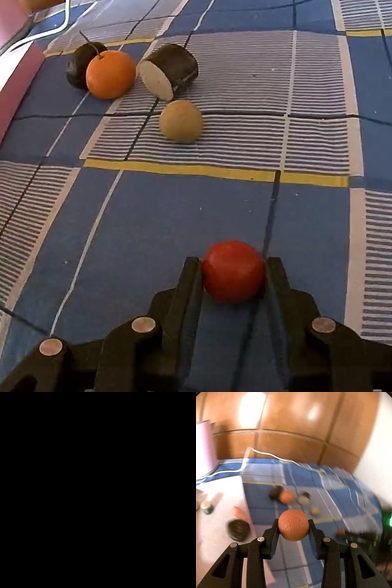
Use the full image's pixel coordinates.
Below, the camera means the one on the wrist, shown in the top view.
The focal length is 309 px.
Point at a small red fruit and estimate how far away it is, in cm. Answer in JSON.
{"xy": [233, 270], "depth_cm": 11.0}
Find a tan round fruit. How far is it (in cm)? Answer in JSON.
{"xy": [181, 119], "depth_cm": 17.0}
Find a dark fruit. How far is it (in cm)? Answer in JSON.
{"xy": [79, 69], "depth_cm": 21.8}
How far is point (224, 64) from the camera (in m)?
0.23
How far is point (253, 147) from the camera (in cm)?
17.1
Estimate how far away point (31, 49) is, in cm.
27.0
